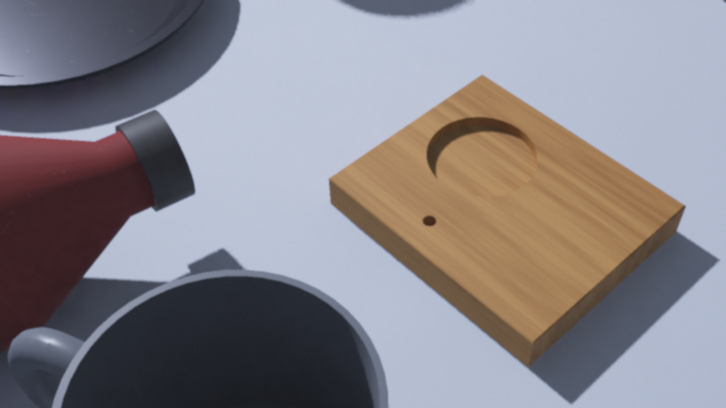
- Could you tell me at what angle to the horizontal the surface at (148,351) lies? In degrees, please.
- 90 degrees
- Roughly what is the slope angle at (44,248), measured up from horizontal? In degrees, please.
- 68 degrees
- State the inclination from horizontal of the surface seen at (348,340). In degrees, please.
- 90 degrees
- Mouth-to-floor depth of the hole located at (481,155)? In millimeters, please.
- 4 mm
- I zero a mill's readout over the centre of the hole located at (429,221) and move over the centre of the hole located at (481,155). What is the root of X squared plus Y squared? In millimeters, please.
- 35 mm
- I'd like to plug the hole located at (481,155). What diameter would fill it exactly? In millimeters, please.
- 39 mm
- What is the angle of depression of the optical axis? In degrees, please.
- 49 degrees
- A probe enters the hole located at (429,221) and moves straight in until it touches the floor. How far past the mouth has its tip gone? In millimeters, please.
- 4 mm
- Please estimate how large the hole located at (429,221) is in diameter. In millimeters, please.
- 5 mm
